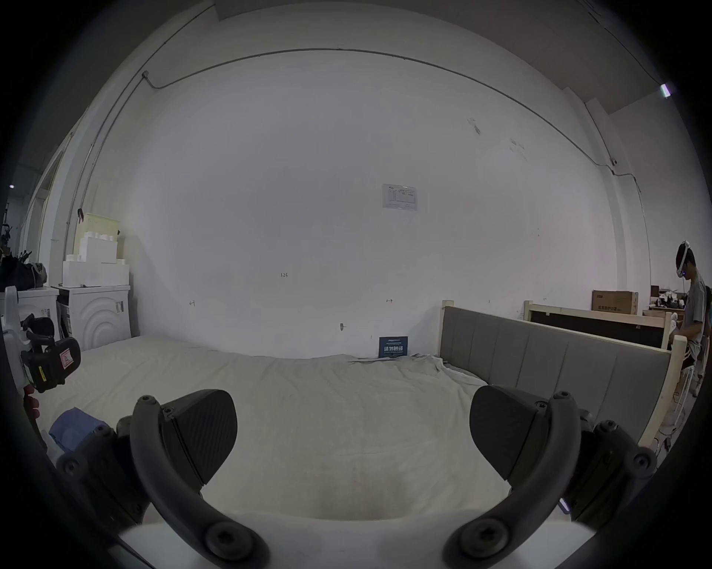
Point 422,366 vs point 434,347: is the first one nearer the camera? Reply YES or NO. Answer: YES
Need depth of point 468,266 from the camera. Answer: 1272 mm
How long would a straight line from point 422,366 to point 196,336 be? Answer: 1373 mm
